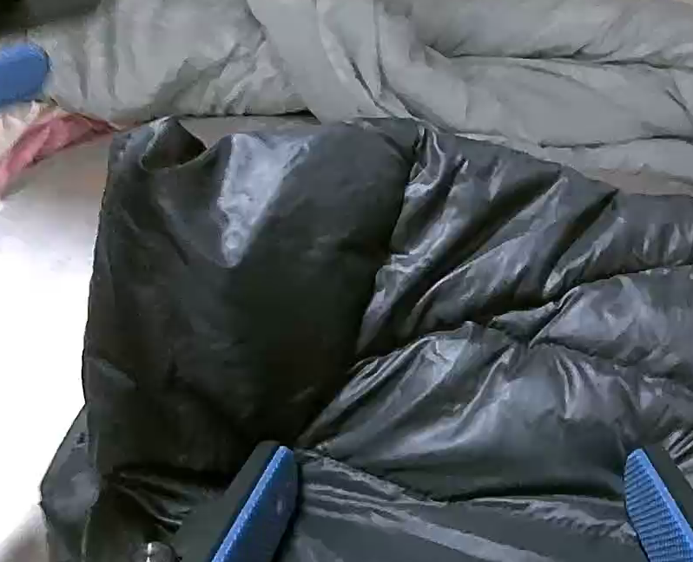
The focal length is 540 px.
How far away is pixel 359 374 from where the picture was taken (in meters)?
0.127

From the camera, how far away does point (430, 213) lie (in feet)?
0.434

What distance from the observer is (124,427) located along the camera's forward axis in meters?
0.114

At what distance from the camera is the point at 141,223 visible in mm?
111

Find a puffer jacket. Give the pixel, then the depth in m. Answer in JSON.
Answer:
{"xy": [504, 418], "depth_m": 0.110}

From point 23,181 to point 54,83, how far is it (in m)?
0.174

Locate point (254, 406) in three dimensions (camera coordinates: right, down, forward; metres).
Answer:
(-0.022, 0.029, 0.122)

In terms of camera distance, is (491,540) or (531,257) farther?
(531,257)

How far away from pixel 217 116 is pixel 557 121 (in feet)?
1.628

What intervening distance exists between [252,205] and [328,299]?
0.092ft

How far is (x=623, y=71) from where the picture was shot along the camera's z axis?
581 millimetres

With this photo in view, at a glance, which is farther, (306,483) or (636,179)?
(636,179)

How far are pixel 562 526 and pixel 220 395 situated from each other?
81 millimetres

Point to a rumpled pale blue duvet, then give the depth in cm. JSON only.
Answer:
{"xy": [504, 63], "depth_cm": 63.4}

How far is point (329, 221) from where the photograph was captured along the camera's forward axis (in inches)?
4.80

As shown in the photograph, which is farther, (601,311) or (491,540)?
(601,311)

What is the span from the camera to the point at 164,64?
27.92 inches

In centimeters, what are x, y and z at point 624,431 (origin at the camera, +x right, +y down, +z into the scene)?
(6.1, 3.4, 10.5)

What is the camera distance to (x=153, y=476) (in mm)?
117
